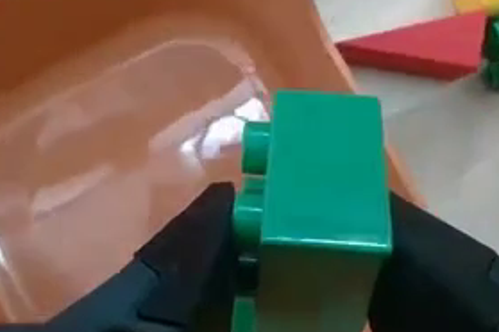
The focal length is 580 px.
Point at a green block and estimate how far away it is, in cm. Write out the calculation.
Pixel: (315, 216)
Endpoints: (238, 244), (390, 248)
Size in pixels = sqrt((390 - 238)**2 + (248 - 244)**2) = 152 px
Physical size ~ 2.3 cm
Depth = focal length * physical size / size in pixels = 580 * 2.3 / 152 = 8.8 cm
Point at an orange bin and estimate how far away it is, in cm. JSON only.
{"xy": [74, 181], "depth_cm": 25.4}
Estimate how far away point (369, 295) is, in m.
0.090
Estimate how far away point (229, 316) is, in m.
0.093
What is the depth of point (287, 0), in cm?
19.1
